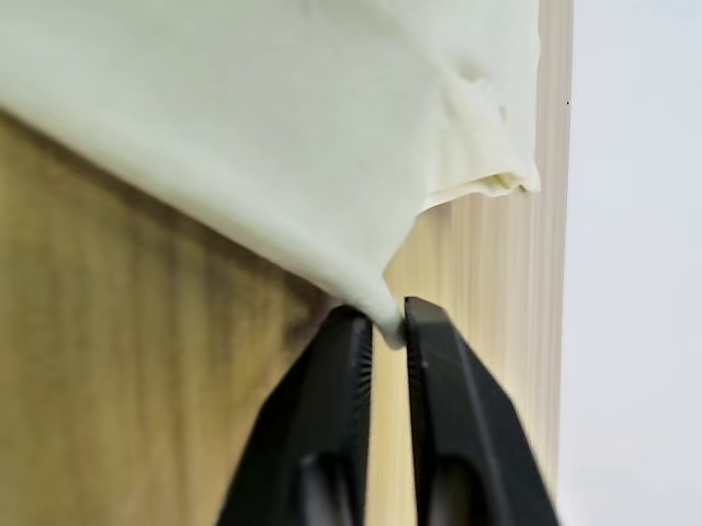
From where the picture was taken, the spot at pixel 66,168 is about 6.2 cm away.
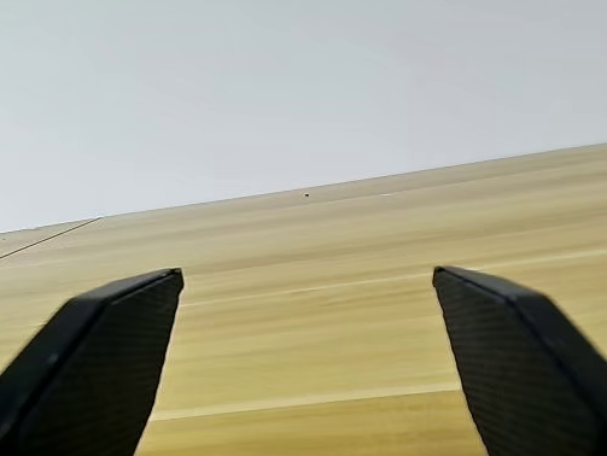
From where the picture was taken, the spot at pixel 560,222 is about 32.6 cm away.
